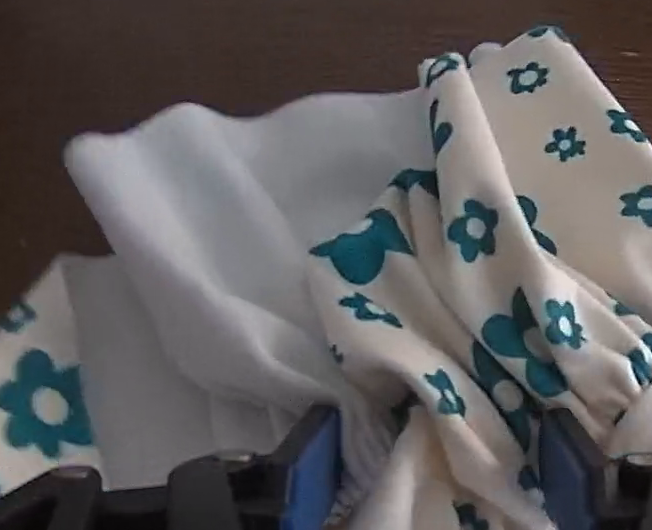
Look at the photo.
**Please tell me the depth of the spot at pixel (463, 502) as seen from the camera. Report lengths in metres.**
Roughly 0.138 metres from the viewpoint.

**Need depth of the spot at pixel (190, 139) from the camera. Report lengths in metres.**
Estimated at 0.196 metres.

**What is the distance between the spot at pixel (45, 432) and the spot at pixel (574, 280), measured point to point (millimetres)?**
~131 millimetres

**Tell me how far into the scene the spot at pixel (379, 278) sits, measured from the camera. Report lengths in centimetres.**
Depth: 16.7 centimetres.

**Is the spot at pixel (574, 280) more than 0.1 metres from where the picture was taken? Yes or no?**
Yes.

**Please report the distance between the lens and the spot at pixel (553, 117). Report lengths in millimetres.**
Somewhere near 195 millimetres.

